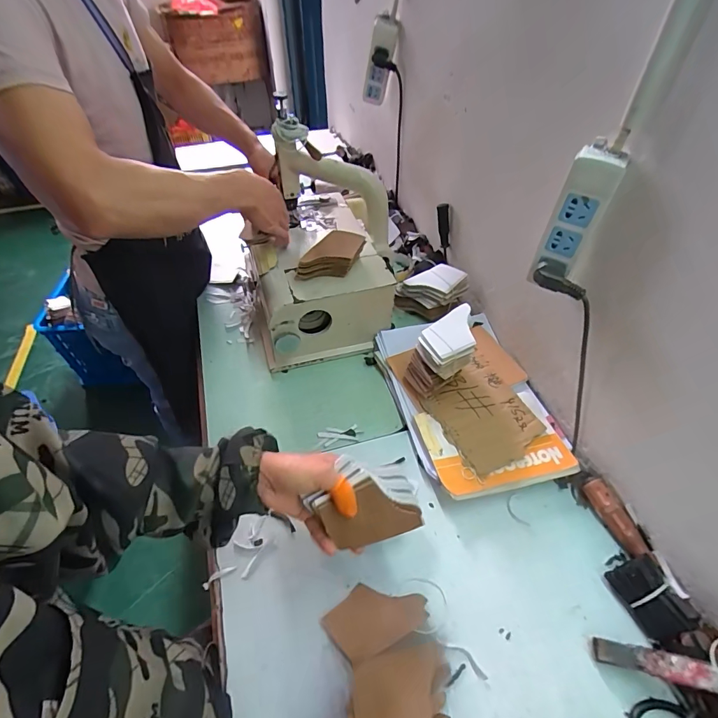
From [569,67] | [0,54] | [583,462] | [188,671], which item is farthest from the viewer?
[569,67]

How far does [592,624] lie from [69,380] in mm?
1971

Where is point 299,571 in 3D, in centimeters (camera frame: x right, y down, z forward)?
(-7.7, 27.3, 52.2)

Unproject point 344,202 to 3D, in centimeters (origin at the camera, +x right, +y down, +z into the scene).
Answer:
(-3.1, -32.5, 84.8)

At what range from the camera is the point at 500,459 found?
1.969 feet

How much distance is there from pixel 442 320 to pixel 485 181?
0.394 meters

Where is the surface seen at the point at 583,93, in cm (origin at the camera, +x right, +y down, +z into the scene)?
(39.0, -46.3, 73.2)

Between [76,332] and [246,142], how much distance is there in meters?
0.997

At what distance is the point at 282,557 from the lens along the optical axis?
532mm

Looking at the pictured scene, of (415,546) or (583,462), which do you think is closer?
(415,546)

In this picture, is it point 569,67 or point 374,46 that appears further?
point 374,46

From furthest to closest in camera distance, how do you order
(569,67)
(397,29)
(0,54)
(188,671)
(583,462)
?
(397,29) > (569,67) > (583,462) > (0,54) > (188,671)

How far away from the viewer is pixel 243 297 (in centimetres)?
86.0

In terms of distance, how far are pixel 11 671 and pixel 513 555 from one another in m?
0.517

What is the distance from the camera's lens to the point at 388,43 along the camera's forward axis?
873 mm

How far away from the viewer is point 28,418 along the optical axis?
342 mm

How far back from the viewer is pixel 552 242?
51.7cm

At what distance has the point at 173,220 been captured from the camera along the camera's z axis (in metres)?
0.511

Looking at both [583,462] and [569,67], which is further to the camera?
[569,67]

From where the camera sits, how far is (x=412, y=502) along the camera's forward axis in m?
0.464

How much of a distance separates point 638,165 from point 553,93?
1.281ft

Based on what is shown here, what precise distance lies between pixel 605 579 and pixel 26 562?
0.610 m

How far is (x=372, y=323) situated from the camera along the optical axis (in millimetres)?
748
